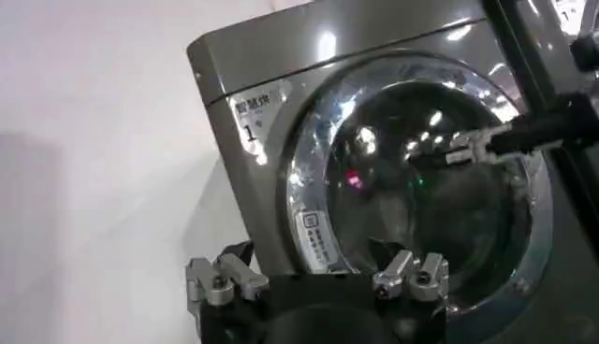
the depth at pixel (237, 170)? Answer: 58.6 cm
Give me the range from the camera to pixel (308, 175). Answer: 56.9 cm
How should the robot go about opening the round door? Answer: Grip its edge and pull gently.
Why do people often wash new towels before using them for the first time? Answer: Washing removes loose lint and leftover finishing chemicals, which helps them soak up water better.
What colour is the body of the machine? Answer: It is dark grey.
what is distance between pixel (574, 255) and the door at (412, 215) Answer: 36.3 cm
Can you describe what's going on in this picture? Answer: A dark grey front-loading laundry machine with a round glass door stands against a pale, plain background. A black gripper with metallic fingers is at the bottom edge of the view, and another dark mechanical arm reaches in from the right. Bright lights reflect off the glass and its shiny rim.
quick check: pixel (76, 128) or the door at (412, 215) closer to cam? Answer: the door at (412, 215)
